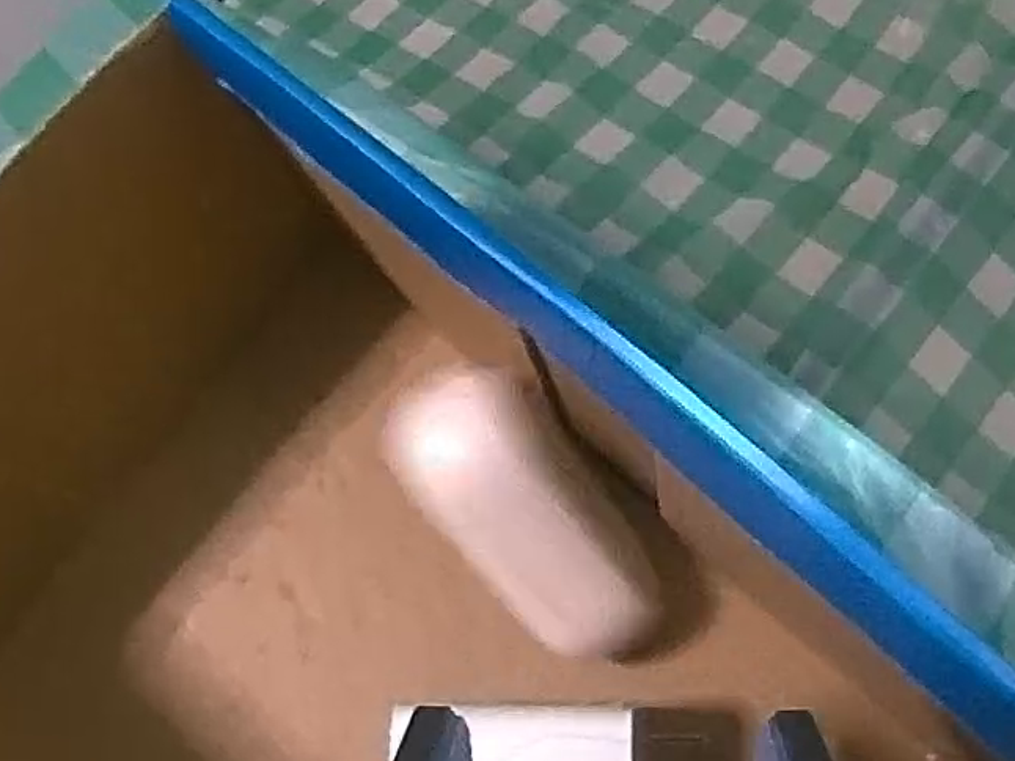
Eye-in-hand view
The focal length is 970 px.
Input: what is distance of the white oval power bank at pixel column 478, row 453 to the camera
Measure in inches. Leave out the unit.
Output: 8.4
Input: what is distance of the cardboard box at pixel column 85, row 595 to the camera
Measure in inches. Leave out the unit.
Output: 9.9
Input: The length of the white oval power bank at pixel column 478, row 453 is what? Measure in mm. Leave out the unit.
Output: 80
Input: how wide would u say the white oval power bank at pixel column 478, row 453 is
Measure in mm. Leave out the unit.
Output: 34
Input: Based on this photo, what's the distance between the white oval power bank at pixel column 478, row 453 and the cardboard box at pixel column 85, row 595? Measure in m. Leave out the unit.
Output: 0.135
